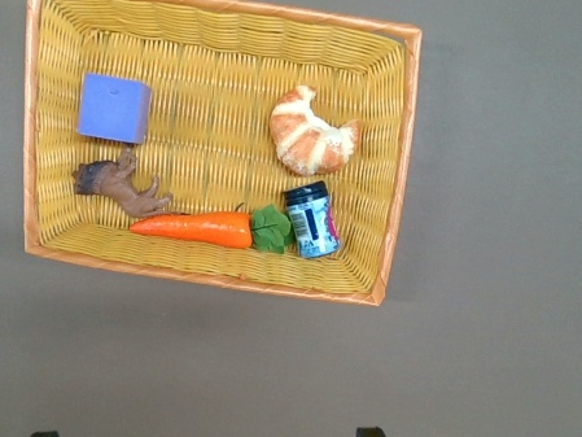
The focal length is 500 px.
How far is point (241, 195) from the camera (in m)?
0.585
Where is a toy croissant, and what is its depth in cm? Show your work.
Pixel: (311, 147)
Edges: (273, 107), (346, 161)
Apparent size = sqrt((346 - 273)**2 + (161 - 107)**2) = 91 px
Real size ~ 9.7 cm
Depth = focal length * real size / apparent size = 500 * 9.7 / 91 = 53.3 cm
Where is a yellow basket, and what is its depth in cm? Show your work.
Pixel: (217, 60)
Edges: (27, 117), (407, 166)
Apparent size = sqrt((407 - 27)**2 + (166 - 117)**2) = 383 px
Real size ~ 39.2 cm
Depth = focal length * real size / apparent size = 500 * 39.2 / 383 = 51.2 cm
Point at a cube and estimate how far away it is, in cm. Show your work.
Pixel: (113, 103)
Edges: (80, 103), (147, 114)
Apparent size = sqrt((147 - 80)**2 + (114 - 103)**2) = 68 px
Real size ~ 6.8 cm
Depth = focal length * real size / apparent size = 500 * 6.8 / 68 = 50.0 cm
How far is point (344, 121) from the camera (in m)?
0.562
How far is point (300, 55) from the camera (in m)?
0.540
